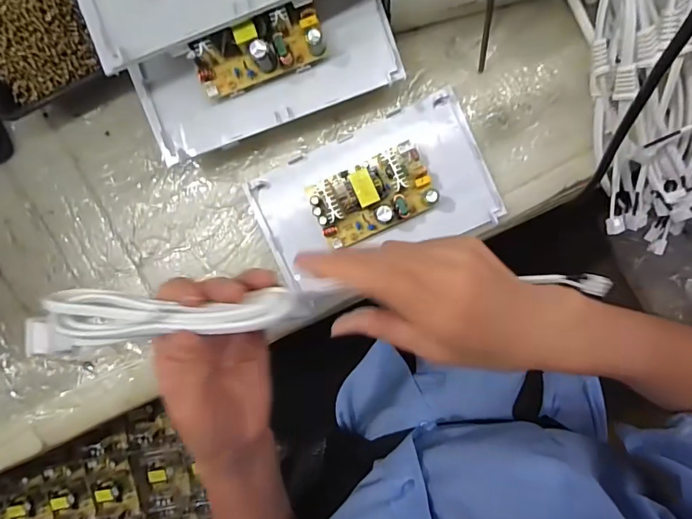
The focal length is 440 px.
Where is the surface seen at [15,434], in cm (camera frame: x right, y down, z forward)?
(-31.6, 16.8, 41.7)

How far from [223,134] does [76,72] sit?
0.425 feet

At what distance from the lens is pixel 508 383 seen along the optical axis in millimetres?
454

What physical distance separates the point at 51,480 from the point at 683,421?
802 mm

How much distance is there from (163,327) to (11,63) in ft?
0.909

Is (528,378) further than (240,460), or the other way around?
(528,378)

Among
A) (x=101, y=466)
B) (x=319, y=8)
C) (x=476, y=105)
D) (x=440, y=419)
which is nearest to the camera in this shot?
(x=319, y=8)

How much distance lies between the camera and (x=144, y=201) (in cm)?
39.8

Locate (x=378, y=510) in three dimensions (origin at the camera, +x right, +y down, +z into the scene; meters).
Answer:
(0.022, 0.173, 0.300)

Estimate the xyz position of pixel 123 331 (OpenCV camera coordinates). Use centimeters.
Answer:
(-12.4, 4.0, 24.3)

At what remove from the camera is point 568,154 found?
1.213 ft

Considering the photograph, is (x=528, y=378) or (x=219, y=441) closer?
(x=219, y=441)

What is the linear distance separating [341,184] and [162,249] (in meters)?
0.177

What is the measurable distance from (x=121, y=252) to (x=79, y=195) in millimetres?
65

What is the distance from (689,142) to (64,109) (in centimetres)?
53.7

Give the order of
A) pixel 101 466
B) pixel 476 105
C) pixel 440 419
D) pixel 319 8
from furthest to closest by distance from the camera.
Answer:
pixel 101 466 > pixel 440 419 > pixel 476 105 > pixel 319 8

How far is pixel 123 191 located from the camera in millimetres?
400

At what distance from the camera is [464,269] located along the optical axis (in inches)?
9.55

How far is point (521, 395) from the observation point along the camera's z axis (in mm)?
452

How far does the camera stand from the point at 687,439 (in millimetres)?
289

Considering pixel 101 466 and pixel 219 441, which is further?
pixel 101 466

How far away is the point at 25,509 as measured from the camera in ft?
2.177

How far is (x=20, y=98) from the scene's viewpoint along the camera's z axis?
0.366 metres
